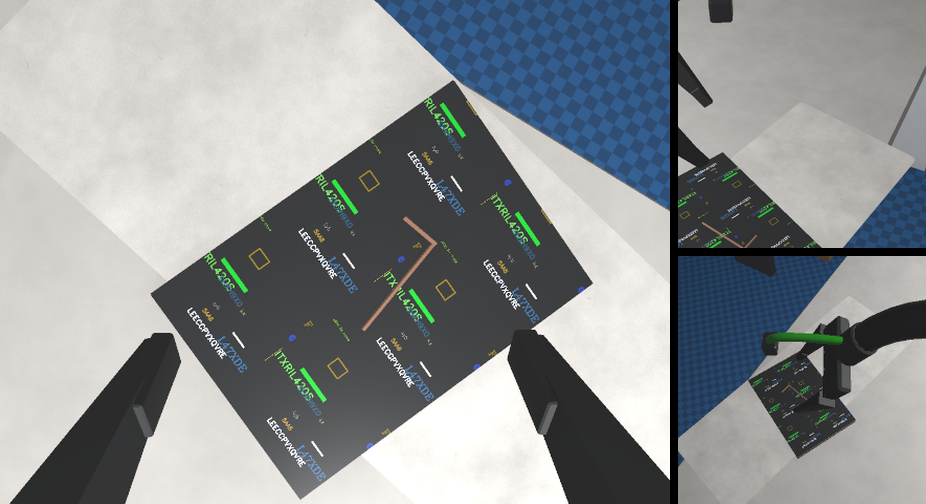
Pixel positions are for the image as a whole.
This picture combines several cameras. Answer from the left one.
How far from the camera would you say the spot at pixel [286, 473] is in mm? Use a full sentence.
Relative to the camera, the spot at pixel [286, 473] sits at a depth of 293 mm.
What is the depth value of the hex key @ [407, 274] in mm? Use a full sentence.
Along the camera's viewing axis, the hex key @ [407, 274] is 294 mm out.
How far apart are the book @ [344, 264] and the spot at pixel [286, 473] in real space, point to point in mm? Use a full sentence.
The book @ [344, 264] and the spot at pixel [286, 473] sit about 141 mm from each other.
